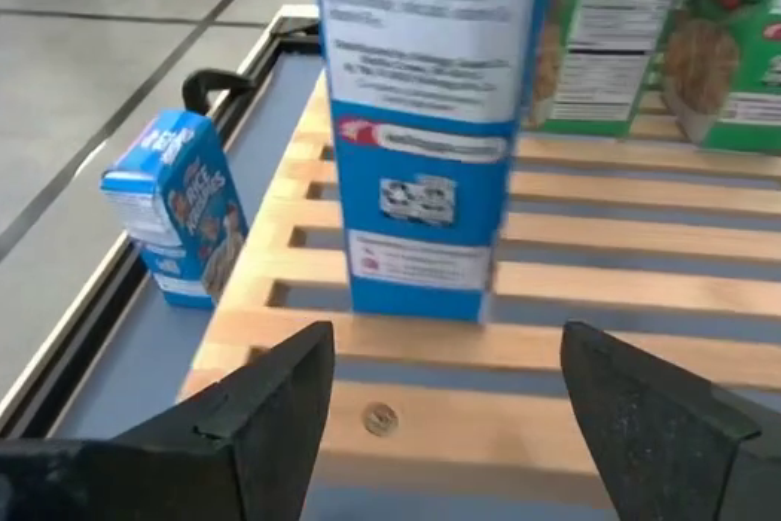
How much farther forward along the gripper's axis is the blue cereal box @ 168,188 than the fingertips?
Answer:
Around 17.8 cm to go.
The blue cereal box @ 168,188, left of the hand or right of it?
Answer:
My answer: left.
